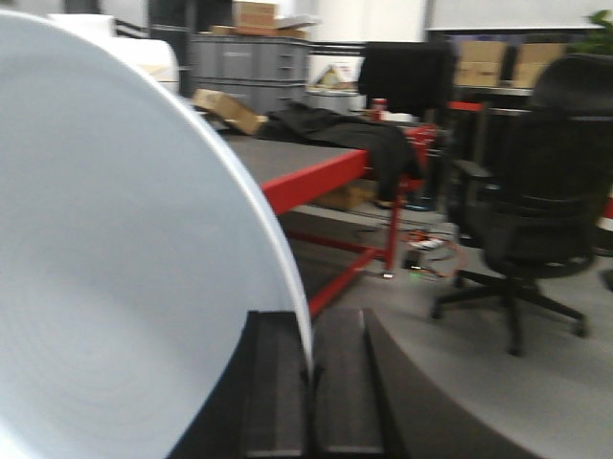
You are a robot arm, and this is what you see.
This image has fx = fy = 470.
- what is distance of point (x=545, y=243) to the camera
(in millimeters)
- 1846 millimeters
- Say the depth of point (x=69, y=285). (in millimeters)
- 160 millimeters
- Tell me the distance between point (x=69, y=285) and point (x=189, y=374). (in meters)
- 0.050 meters
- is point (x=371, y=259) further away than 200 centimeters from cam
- yep
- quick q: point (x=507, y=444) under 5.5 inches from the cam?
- yep
